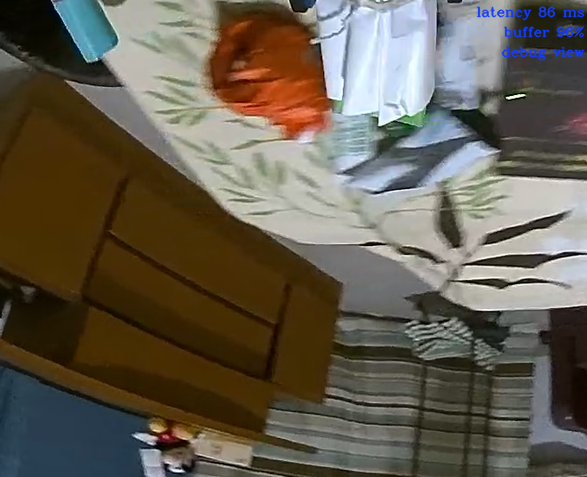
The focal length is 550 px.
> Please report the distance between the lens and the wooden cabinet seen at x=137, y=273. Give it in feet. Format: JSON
{"value_ft": 4.6}
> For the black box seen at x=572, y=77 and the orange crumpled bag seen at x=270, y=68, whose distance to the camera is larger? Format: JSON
{"value": "orange crumpled bag"}
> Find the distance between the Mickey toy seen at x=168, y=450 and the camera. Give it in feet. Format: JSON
{"value_ft": 5.2}
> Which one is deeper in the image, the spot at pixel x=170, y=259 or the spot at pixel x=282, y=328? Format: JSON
{"value": "spot at pixel x=282, y=328"}
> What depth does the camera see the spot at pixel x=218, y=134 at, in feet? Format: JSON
{"value_ft": 1.0}
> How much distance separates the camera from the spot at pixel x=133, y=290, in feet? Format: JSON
{"value_ft": 4.6}
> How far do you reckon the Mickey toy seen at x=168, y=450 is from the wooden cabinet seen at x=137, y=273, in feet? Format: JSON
{"value_ft": 2.0}
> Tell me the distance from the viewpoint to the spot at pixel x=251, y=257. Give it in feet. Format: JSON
{"value_ft": 5.8}
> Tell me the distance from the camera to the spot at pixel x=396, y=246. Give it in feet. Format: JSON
{"value_ft": 1.3}
